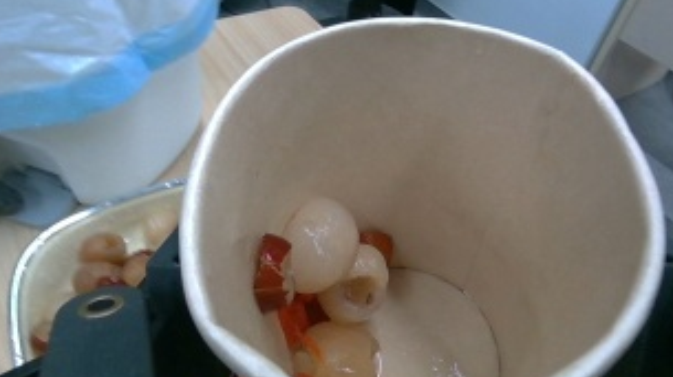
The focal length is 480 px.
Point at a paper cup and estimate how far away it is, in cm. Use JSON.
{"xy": [424, 212], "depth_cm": 14.4}
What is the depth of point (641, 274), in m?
0.065
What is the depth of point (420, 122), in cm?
11.8
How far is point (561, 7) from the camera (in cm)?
147.7
